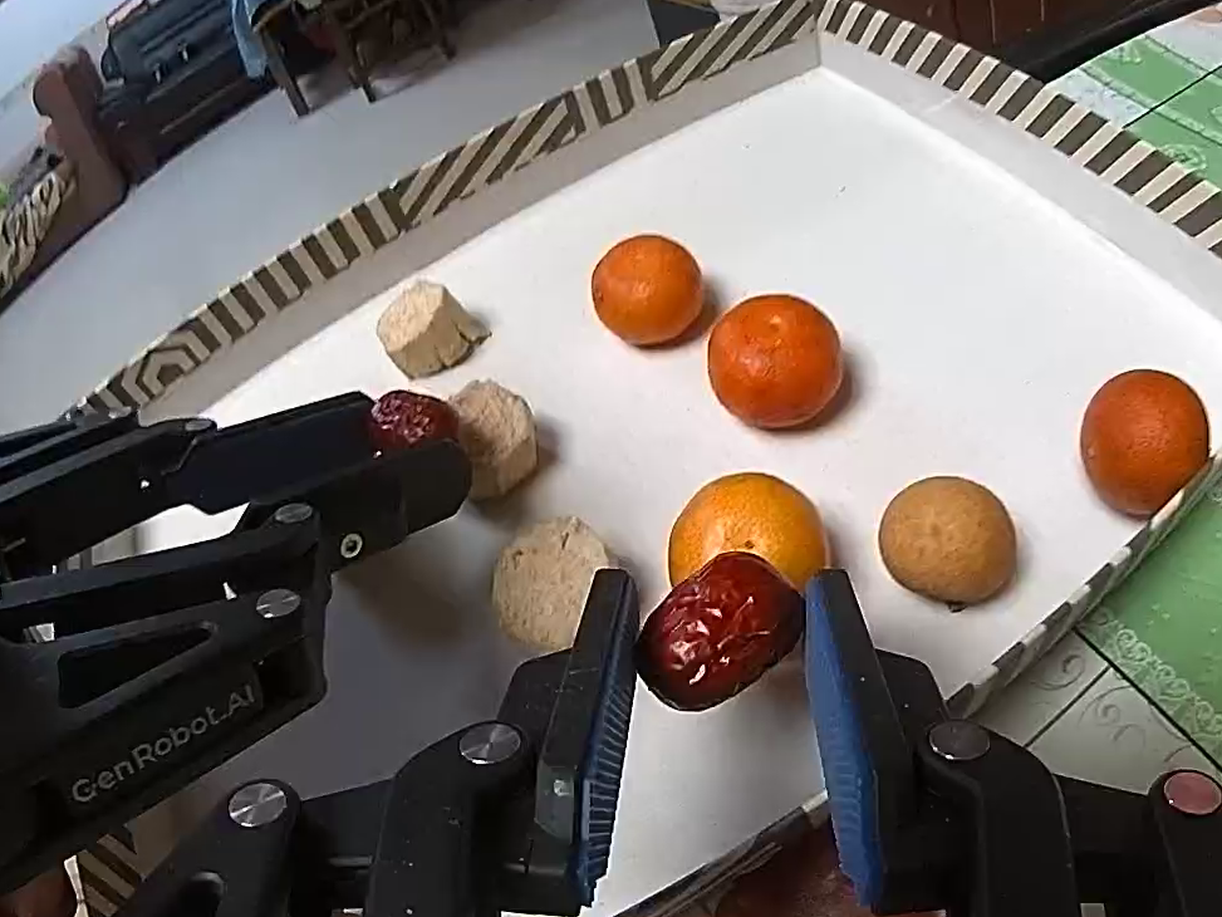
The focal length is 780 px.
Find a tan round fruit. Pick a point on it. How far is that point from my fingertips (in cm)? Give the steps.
Where the fingertips would meet: at (713, 613), depth ~ 12.9 cm
Tan round fruit: at (947, 535), depth ~ 14.3 cm
Ahead = object depth - fingertip depth = 14.3 - 12.9 = 1.4 cm
Right of the fingertips ~ 4.5 cm
Down from the fingertips ~ -1.0 cm
Straight-line distance = sqrt(ahead**2 + right**2 + down**2) = sqrt(1.4**2 + 4.5**2 + (-1.0)**2) = 4.8 cm
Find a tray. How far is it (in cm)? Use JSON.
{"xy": [996, 251], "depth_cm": 21.8}
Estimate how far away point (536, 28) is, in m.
2.868
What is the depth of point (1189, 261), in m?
0.186
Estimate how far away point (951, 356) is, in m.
0.197
